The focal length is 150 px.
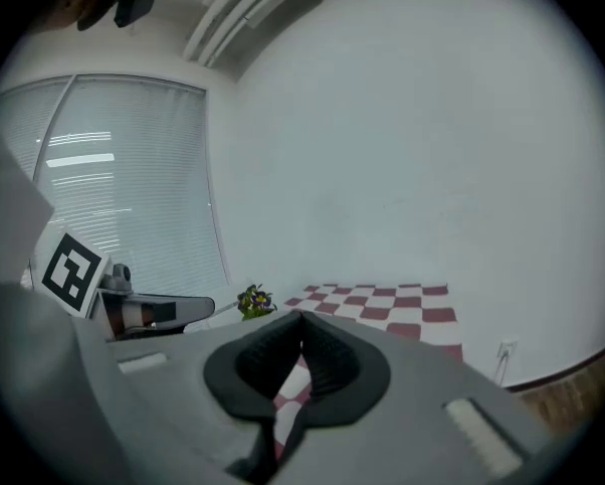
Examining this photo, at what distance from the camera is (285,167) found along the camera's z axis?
0.741 meters

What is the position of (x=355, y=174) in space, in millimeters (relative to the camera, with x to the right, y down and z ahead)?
(211, -270, 554)

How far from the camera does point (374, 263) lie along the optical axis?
0.574 meters

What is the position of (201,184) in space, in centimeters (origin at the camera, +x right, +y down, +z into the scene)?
(-60.0, -33.8, 76.9)

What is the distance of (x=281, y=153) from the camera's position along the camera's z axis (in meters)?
0.740

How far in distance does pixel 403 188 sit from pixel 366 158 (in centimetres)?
18.3

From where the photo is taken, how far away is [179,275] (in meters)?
0.650

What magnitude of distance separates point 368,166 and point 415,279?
461mm

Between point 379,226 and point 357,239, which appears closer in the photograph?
point 379,226

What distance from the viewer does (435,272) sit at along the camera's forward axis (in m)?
0.433

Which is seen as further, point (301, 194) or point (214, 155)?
point (214, 155)

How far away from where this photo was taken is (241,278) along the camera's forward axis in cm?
89.7

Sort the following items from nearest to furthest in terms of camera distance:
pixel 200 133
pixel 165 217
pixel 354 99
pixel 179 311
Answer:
pixel 179 311, pixel 354 99, pixel 165 217, pixel 200 133

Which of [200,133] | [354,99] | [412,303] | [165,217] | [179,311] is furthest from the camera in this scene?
[200,133]

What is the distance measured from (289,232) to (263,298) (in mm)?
452

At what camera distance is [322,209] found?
67.5 cm

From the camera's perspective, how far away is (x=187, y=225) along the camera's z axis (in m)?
0.703

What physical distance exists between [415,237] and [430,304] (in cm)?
23.7

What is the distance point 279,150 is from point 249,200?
360mm

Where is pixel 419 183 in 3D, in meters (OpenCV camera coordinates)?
(0.401, -0.198, 0.421)

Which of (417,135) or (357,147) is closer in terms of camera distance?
(417,135)

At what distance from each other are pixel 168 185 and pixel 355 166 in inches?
36.91

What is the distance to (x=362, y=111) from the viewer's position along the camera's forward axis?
0.468 metres
